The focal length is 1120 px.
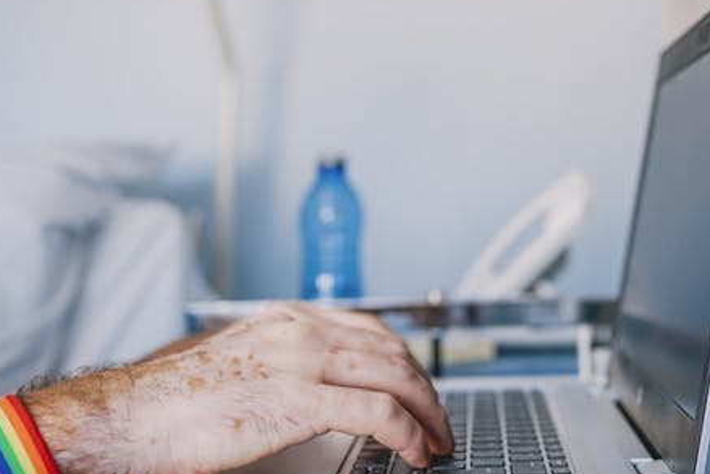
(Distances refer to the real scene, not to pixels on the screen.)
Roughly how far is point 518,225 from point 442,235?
27.2 inches

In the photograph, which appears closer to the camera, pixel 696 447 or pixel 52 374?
pixel 696 447

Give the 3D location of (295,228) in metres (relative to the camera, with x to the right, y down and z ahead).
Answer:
(-0.12, -0.02, 2.31)

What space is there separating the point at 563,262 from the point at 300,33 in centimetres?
96

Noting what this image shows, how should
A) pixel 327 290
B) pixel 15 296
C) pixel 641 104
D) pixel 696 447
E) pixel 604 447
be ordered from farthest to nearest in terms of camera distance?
pixel 641 104, pixel 327 290, pixel 15 296, pixel 604 447, pixel 696 447

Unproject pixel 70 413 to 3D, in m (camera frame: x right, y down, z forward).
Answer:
(-0.15, 0.09, 0.62)

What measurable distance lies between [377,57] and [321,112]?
0.53 ft

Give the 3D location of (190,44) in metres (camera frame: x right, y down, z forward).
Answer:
(-0.34, -0.40, 2.30)

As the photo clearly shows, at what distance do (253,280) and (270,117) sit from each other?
337 mm

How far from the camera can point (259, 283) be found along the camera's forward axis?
2.32 metres

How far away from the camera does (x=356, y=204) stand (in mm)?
1990

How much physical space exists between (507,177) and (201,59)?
2.20 feet

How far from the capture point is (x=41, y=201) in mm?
1551

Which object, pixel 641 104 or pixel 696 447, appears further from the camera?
pixel 641 104

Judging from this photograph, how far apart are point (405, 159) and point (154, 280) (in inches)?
29.2

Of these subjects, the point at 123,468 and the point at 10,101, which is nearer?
the point at 123,468

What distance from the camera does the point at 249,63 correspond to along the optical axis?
2299mm

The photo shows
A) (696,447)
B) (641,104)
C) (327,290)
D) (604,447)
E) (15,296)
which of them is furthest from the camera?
(641,104)

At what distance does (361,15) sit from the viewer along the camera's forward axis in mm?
2287

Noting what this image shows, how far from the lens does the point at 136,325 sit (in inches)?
66.5

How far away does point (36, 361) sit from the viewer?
5.07ft

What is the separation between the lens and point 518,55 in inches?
88.8

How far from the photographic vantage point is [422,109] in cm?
228
